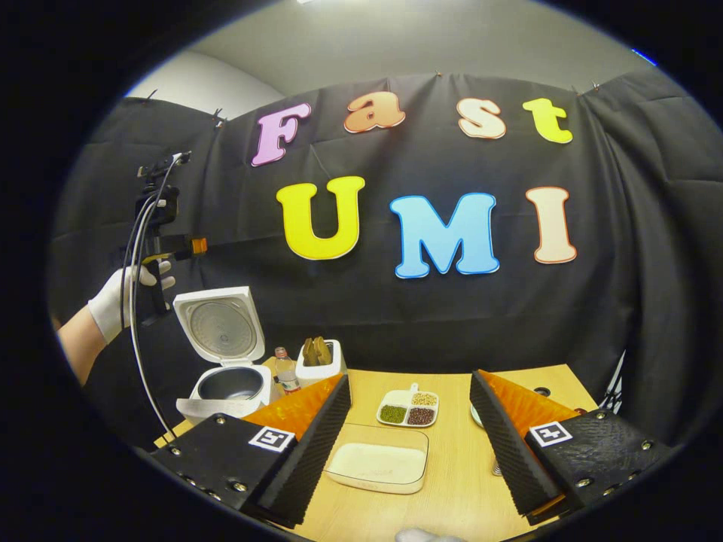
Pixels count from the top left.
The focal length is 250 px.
Estimate the camera's range to the surface at (312, 108). Give it in centimetres. Answer in JSON. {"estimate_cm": 78.2}
Q: distance between the surface at (428, 263) and the surface at (312, 108) in centimetres? Answer in JSON. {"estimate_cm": 86.6}
Which is nearer in depth, the surface at (398, 458) or the surface at (518, 132)? Answer in JSON. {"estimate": "surface at (398, 458)"}
I need the actual distance from the surface at (536, 257) to the surface at (346, 274), not the on-screen one. Give it in centimetres. Answer in JSON. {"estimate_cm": 64.6}
